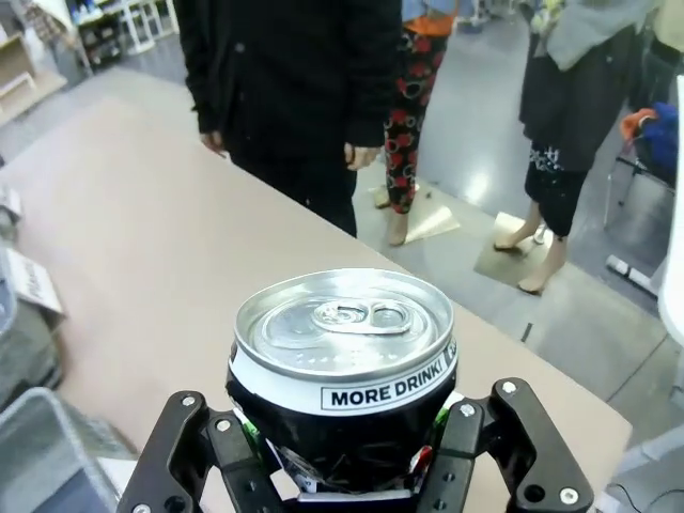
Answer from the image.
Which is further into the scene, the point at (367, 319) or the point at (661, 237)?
point at (661, 237)

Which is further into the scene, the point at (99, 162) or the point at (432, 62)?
point at (432, 62)

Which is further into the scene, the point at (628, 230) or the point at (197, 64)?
point at (628, 230)

